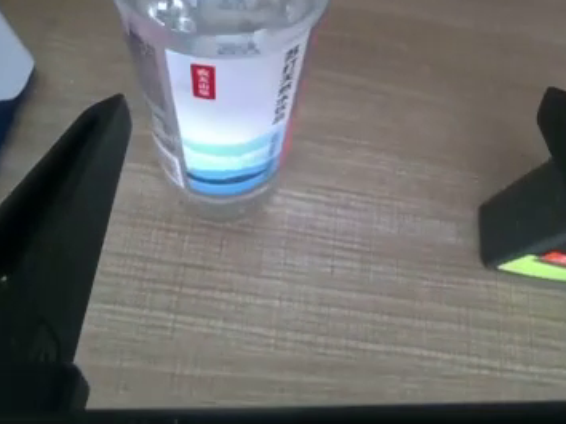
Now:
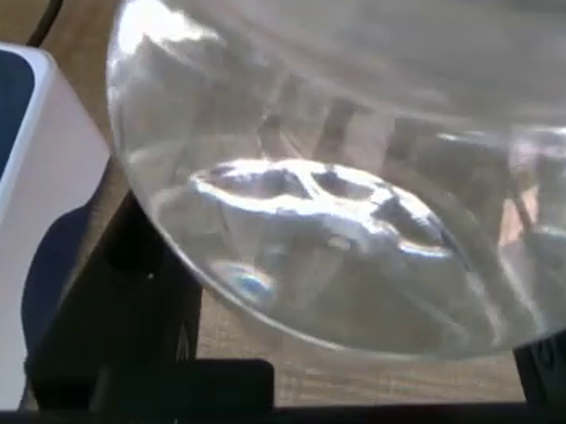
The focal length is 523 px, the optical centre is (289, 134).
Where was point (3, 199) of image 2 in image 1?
out of view
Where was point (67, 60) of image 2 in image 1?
out of view
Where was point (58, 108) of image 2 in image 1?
out of view
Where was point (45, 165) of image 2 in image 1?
out of view
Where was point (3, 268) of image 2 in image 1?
out of view
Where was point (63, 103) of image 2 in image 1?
out of view
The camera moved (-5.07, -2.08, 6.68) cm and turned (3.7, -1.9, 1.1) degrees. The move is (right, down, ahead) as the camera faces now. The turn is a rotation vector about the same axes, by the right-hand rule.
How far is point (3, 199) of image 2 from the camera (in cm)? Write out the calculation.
In image 1: out of view, so can't triangulate
Depth by eye ≈ 12.9 cm
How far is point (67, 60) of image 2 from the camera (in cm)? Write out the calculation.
In image 1: out of view, so can't triangulate
Depth by eye ≈ 22.8 cm
